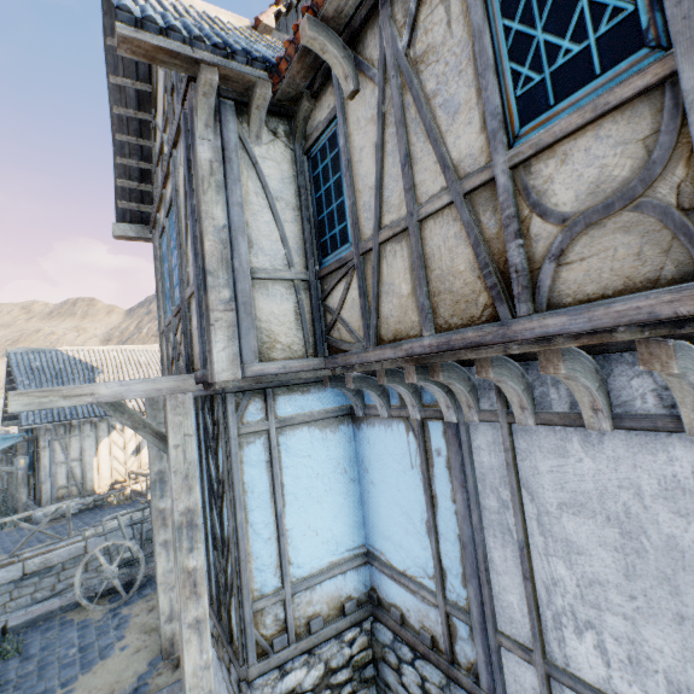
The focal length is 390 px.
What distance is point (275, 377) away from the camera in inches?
159

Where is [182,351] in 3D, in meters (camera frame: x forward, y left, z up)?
(5.09, 2.11, -0.05)

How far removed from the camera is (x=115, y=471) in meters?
16.3

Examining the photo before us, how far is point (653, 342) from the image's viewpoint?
174 cm

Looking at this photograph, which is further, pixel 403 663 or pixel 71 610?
pixel 71 610

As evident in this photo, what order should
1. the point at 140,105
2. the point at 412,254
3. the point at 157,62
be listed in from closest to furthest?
1. the point at 412,254
2. the point at 157,62
3. the point at 140,105

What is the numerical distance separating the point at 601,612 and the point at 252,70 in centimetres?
539

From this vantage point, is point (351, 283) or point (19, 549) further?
point (19, 549)

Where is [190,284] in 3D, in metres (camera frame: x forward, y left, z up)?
(4.42, 1.77, 0.72)

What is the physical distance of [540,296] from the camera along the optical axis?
2.06 meters

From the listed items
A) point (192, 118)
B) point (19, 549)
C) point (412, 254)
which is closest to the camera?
point (412, 254)

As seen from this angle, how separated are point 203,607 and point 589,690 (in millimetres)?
3393

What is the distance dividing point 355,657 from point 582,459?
363 centimetres

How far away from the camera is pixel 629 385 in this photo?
2237mm

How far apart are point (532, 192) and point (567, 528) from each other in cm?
222

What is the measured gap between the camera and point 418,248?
2.80m

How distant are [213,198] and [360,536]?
4.22 metres

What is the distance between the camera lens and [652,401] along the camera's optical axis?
2144mm

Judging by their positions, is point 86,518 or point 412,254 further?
point 86,518

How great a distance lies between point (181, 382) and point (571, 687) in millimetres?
4094

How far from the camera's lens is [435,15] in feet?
8.38

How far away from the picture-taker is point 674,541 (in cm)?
211

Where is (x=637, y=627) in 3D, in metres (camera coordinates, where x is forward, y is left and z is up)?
(2.31, -1.75, -1.68)
